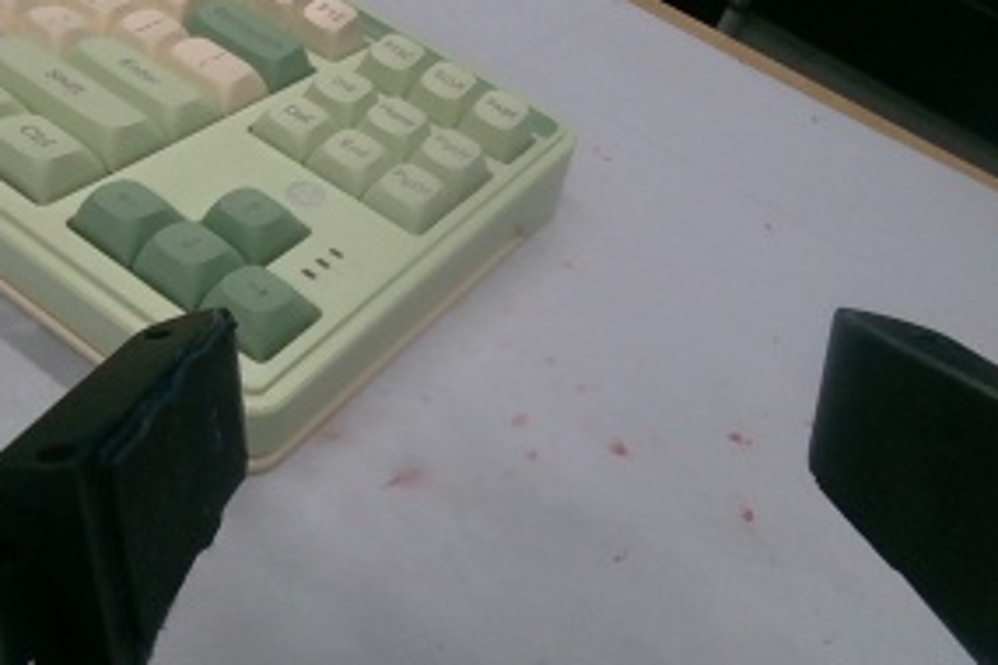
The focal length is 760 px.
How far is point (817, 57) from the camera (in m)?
1.539
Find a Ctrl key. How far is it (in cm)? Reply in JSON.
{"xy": [33, 152], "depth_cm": 16.9}
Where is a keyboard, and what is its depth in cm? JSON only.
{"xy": [152, 124], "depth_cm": 18.9}
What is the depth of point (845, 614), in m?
0.184
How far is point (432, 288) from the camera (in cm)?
19.5
